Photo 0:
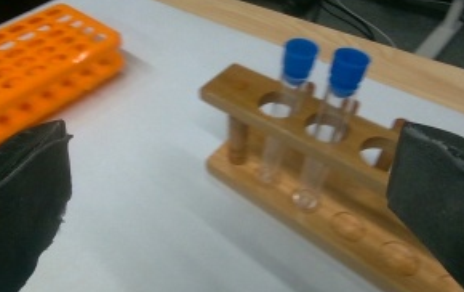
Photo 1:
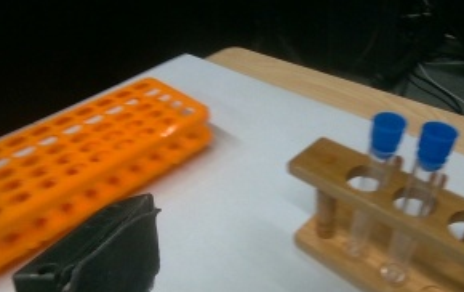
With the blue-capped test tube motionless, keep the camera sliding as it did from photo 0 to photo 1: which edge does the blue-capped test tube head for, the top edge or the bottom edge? the bottom edge
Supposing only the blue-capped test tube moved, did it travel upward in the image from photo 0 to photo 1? no
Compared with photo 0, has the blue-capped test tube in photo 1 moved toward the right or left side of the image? right
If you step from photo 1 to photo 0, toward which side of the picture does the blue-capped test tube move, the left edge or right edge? left edge
